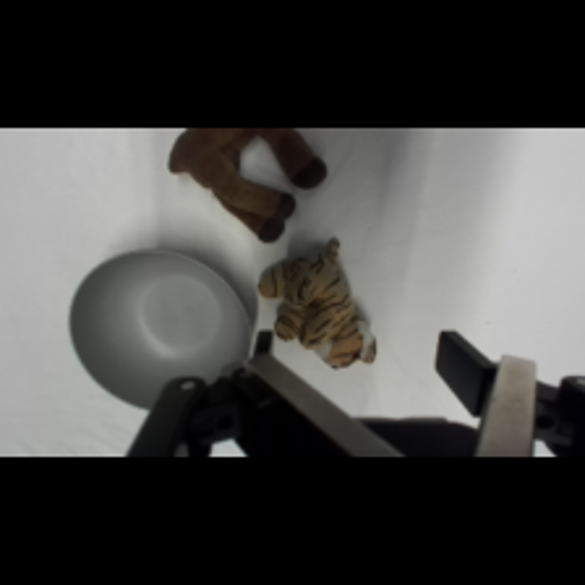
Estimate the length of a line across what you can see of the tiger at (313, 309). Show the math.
Real size ~ 12.5 cm
Endpoints: (294, 256), (335, 366)
Size in the image = sqrt((335 - 294)**2 + (366 - 256)**2) = 117 px
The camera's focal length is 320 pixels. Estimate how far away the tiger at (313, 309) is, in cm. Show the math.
Distance from the camera = focal length * real size / size in the image = 320 * 12.5 / 117 = 34.2 cm
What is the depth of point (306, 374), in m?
0.393
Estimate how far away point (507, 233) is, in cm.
34.1
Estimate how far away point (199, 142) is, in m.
0.275
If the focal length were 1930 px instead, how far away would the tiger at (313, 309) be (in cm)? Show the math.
Distance from the camera = focal length * real size / size in the image = 1930 * 12.5 / 117 = 206.2 cm
